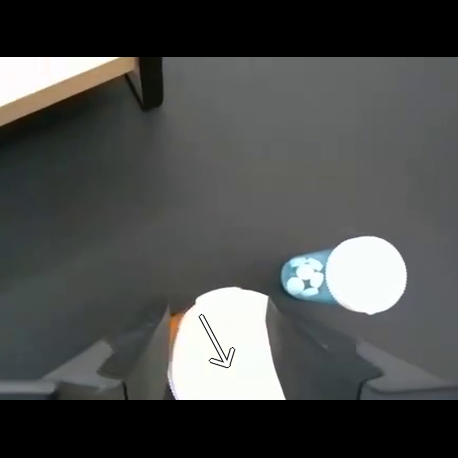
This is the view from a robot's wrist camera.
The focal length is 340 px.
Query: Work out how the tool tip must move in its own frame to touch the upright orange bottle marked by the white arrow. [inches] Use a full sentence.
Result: The three-part move needed to put the fingertips on the upright orange bottle marked by the white arrow is 0.2 inches to the right, 1.1 inches down and 0.4 inches forward.
